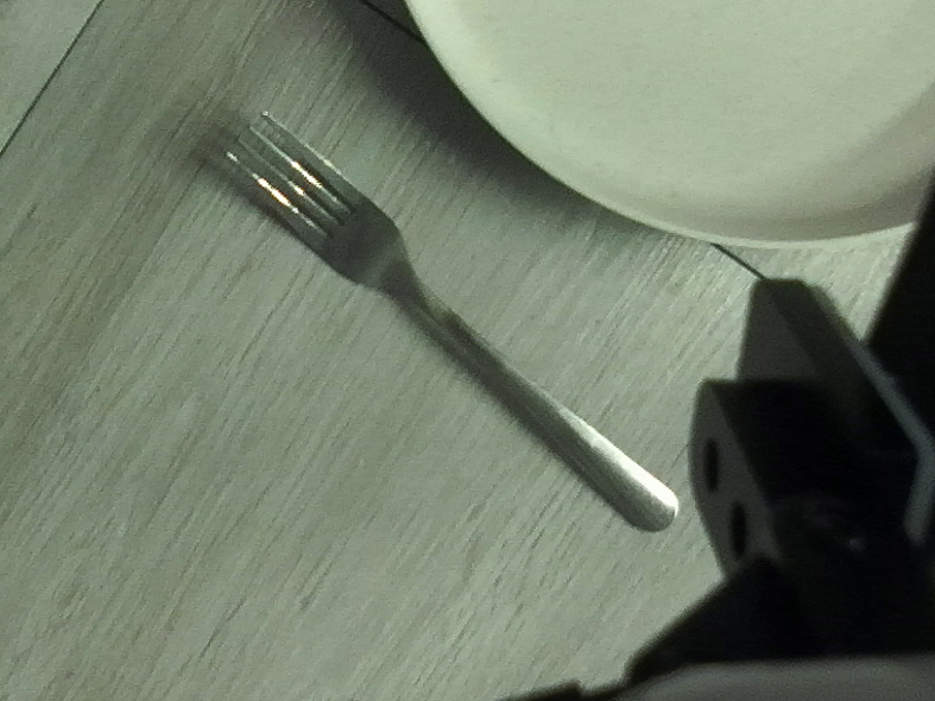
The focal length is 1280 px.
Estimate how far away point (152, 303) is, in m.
0.398
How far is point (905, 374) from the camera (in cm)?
14.9
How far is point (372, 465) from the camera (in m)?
0.404
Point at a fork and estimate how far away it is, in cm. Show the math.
Pixel: (285, 170)
Edge pixels: (237, 135), (678, 512)
Size in pixels = sqrt((678 - 237)^2 + (512 - 135)^2) = 580 px
Physical size: about 18.1 cm
Distance from the camera = focal length * physical size / size in pixels = 1280 * 18.1 / 580 = 39.9 cm
